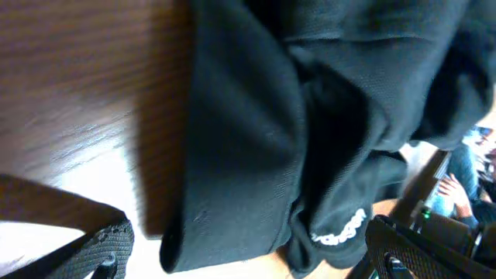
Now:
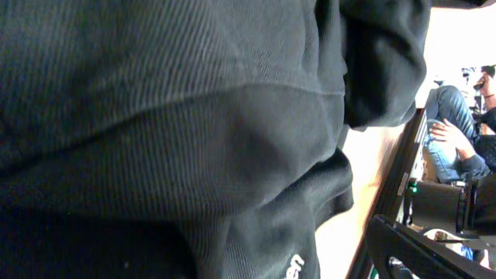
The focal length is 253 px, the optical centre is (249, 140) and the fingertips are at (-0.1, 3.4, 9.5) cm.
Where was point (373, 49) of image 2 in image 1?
[456, 81]
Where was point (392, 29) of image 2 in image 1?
[483, 69]
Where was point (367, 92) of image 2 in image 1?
[434, 115]
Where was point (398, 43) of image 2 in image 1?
[480, 81]
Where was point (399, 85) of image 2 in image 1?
[465, 114]
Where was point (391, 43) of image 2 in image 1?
[473, 80]
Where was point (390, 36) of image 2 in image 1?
[477, 74]
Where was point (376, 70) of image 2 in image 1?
[450, 98]
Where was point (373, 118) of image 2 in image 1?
[432, 136]
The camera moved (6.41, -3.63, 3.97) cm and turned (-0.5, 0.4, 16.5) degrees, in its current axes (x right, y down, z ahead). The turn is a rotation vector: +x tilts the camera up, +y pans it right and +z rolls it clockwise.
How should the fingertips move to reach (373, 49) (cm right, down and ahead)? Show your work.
Match in image 1: (456, 81)
Lens distortion: small
Without the rotation = (456, 81) rotated by (0.5, -0.4, -16.5) degrees = (428, 23)
Parallax in x = 428 - 373 = 55 px
Pixels from centre = 428 - 249 = 179 px
Depth = (focal length · move right - pixels from centre · move ahead) / parallax = (253 · 6.41 - 179 · 3.97) / 55 = (1621.73 - 710.63) / 55 = 911.1 / 55 = 16.6 cm
Right of the camera = (x - centre x) · depth / focal length = (373 - 249) · 16.6 / 253 = 8.1 cm
Down from the camera = (y - centre y) · depth / focal length = (49 - 140) · 16.6 / 253 = -6.0 cm
From the fingertips = (right, down, depth) - fingertips = (8.1, -6.0, 16.6) - (-0.1, 3.4, 9.5) = (8.2, -9.4, 7.1) cm
If I closed now, would that point be between the fingertips? no
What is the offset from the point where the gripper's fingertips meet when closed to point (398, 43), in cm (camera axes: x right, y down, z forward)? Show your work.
Match in image 1: (480, 81)
Lens distortion: small
Without the rotation = (480, 81) rotated by (0.5, -0.4, -16.5) degrees = (451, 16)
Parallax in x = 451 - 398 = 53 px
Pixels from centre = 451 - 249 = 202 px
Depth = (focal length · move right - pixels from centre · move ahead) / parallax = (253 · 6.41 - 202 · 3.97) / 53 = (1621.73 - 801.94) / 53 = 819.79 / 53 = 15.5 cm
Right of the camera ≈ 9.3 cm
Down from the camera ≈ -6.0 cm
From the fingertips = (right, down, depth) - fingertips = (9.3, -6.0, 15.5) - (-0.1, 3.4, 9.5) = (9.4, -9.4, 6.0) cm
If I closed now, would that point be between the fingertips? no
